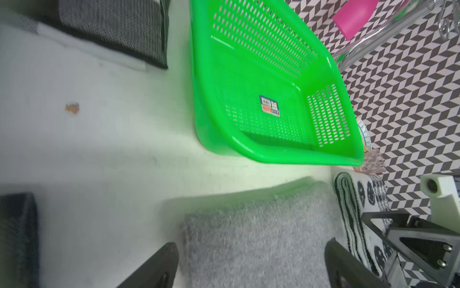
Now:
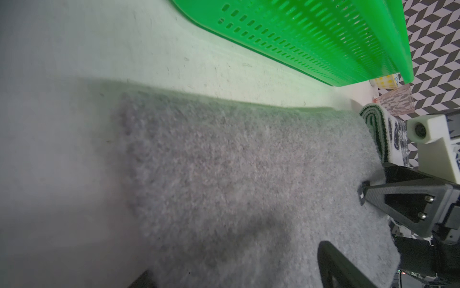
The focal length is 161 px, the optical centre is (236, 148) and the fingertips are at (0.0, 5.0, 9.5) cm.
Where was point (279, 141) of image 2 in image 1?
[261, 224]
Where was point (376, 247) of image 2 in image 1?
out of view
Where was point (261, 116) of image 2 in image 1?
[251, 210]
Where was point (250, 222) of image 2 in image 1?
[240, 278]
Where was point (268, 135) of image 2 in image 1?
[255, 222]
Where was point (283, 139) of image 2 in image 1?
[264, 222]
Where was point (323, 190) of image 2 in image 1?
[293, 252]
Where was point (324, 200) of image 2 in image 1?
[294, 259]
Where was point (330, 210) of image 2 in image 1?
[300, 266]
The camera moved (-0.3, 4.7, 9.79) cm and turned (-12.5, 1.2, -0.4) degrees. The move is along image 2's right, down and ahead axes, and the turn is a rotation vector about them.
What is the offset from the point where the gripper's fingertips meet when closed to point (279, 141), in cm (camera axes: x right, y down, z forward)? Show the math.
Match in image 1: (261, 224)
Lens distortion: small, but non-square pixels can throw off triangulation
Depth ≈ 11.9 cm
Right of the camera = (x - centre x) × depth / focal length = (279 - 236) × 11.9 / 161 = 3.2 cm
Down from the camera = (y - centre y) × depth / focal length = (141 - 148) × 11.9 / 161 = -0.5 cm
Offset = (right, down, depth) - fingertips = (3.2, -0.5, 11.9) - (0.0, 5.0, 9.5) = (3.2, -5.5, 2.4) cm
Between the fingers? no
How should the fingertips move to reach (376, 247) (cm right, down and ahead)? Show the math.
Match in image 1: out of view, so can't triangulate
Depth ≈ 21.0 cm
Right of the camera ≈ 18.4 cm
Down from the camera ≈ 12.0 cm
Offset = (right, down, depth) - fingertips = (18.4, 12.0, 21.0) - (0.0, 5.0, 9.5) = (18.4, 7.0, 11.5) cm
Between the fingers? no
